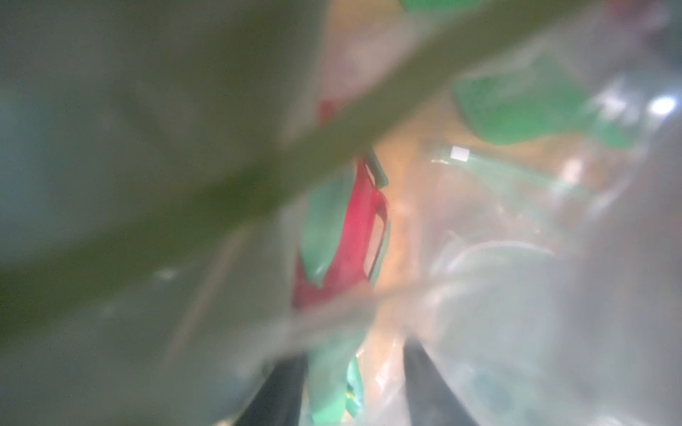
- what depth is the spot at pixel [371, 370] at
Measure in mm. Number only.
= 170
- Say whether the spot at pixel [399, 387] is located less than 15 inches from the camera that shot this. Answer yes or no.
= yes
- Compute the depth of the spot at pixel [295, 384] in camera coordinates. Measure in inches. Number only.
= 3.2
